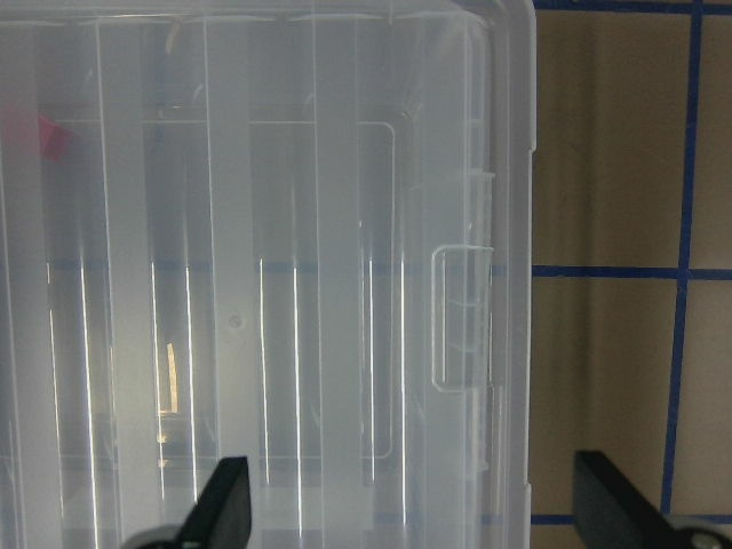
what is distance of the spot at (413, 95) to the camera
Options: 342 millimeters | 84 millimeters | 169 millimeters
342 millimeters
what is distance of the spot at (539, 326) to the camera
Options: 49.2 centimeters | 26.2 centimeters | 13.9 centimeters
49.2 centimeters
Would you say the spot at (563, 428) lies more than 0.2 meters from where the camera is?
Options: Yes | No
Yes
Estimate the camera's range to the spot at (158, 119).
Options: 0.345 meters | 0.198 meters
0.345 meters
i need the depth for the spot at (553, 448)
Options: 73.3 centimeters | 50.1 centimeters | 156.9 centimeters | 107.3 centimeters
50.1 centimeters
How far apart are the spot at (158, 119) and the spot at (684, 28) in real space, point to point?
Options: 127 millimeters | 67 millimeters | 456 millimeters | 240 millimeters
456 millimeters
